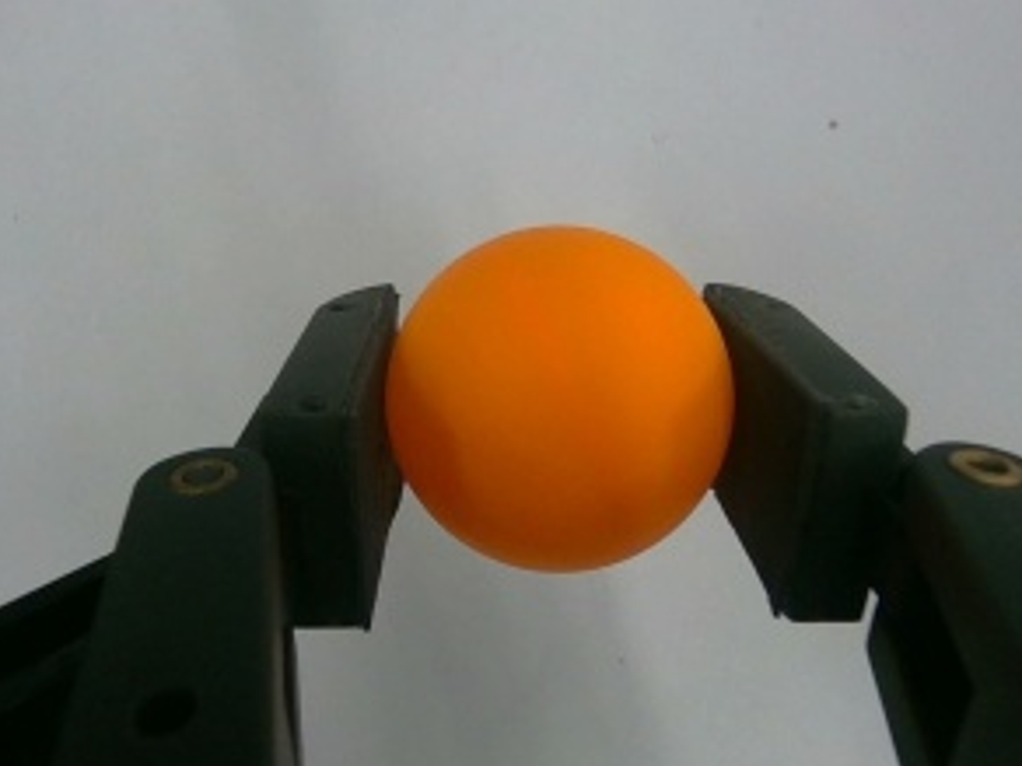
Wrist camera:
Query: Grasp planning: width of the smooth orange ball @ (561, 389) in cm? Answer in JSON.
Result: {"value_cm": 4.2}
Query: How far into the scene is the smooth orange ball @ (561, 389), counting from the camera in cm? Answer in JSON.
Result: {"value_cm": 8.6}
